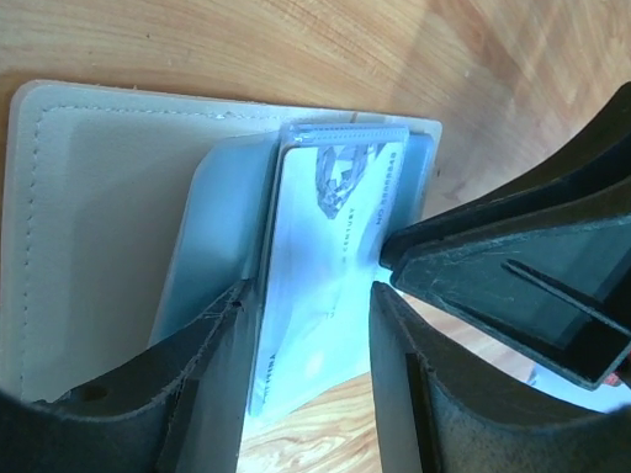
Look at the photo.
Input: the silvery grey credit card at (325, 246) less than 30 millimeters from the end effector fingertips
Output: yes
